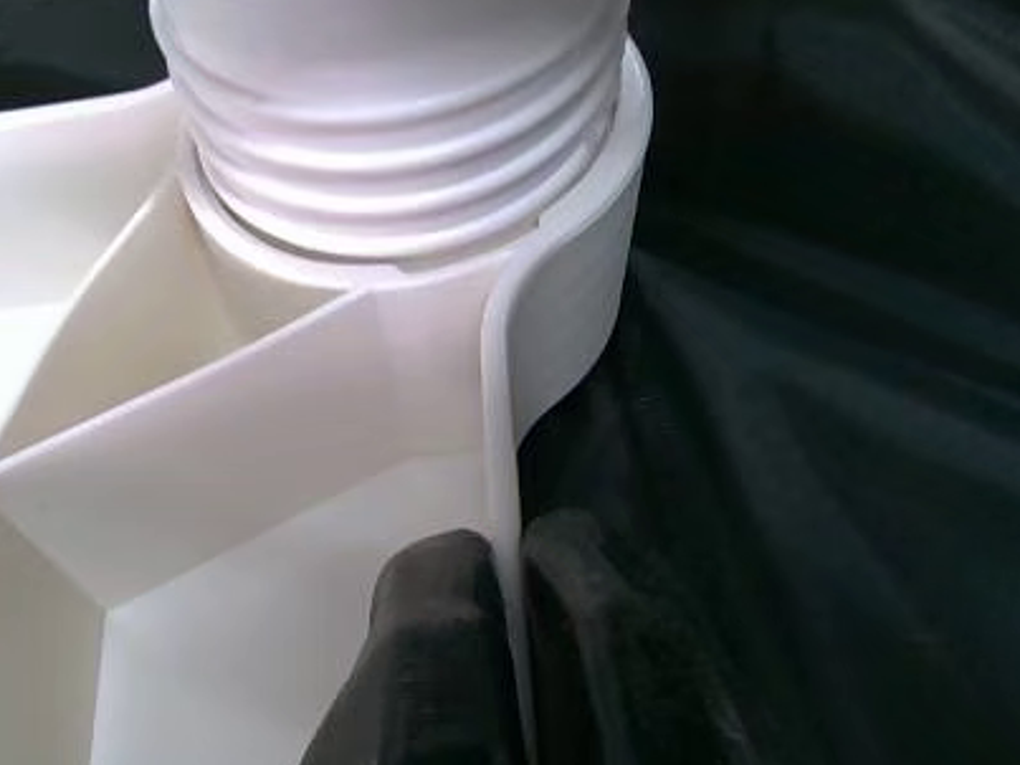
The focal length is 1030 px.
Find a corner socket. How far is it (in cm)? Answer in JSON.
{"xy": [418, 127], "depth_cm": 9.9}
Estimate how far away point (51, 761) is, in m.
0.125
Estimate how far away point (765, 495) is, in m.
0.136
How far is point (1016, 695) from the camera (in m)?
0.122
